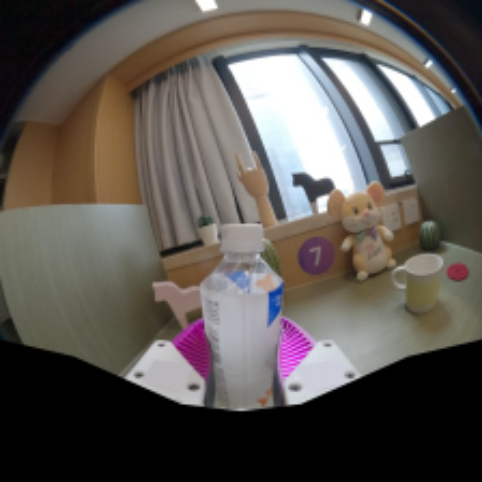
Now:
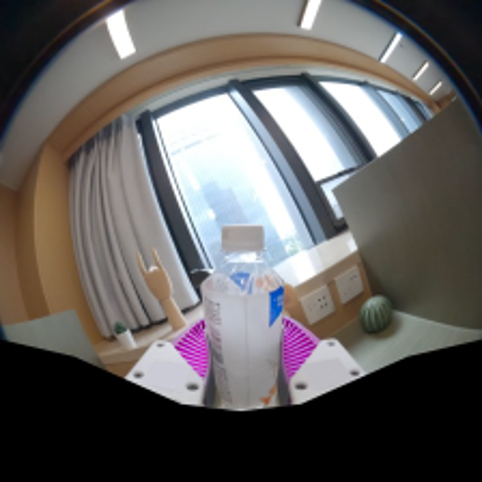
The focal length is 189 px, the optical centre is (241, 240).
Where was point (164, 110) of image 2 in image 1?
[236, 59]
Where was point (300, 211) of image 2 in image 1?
[361, 164]
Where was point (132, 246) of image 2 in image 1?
[216, 159]
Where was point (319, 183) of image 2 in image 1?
[379, 144]
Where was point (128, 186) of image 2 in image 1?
[211, 110]
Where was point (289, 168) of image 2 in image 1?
[355, 125]
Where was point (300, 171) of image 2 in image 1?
[364, 129]
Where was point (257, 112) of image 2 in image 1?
[326, 74]
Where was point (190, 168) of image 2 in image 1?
[266, 108]
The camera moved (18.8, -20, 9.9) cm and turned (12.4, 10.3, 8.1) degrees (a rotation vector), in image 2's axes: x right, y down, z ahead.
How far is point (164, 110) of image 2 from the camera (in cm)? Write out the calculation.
Same point in image 1: (236, 59)
Lens distortion: too large to triangulate
Estimated depth ≈ 113.0 cm
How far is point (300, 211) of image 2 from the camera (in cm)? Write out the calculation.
Same point in image 1: (361, 164)
Lens distortion: too large to triangulate
Estimated depth ≈ 118.1 cm
